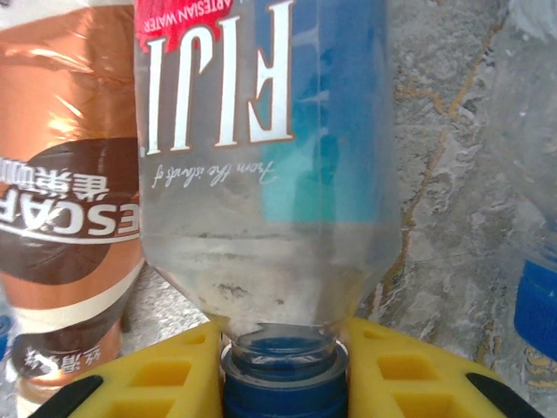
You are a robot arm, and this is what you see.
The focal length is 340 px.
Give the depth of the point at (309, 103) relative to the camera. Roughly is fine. Roughly 6 centimetres from the viewpoint.
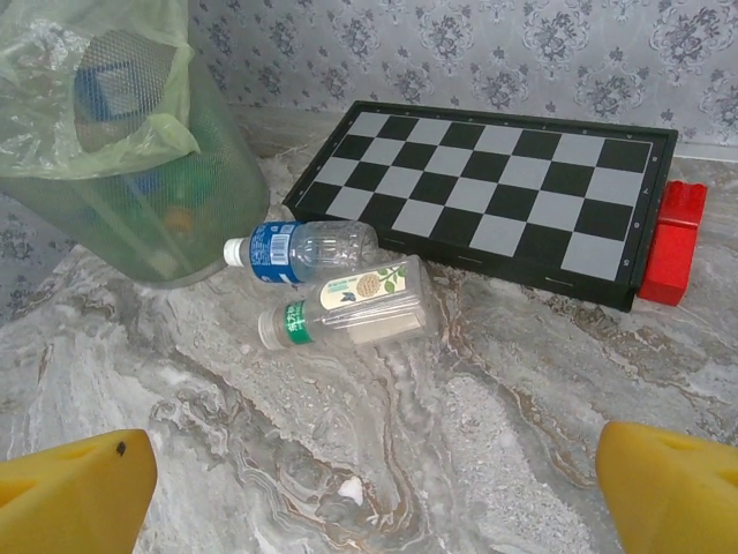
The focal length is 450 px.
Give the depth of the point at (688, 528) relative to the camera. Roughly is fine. Roughly 7 centimetres from the viewpoint.
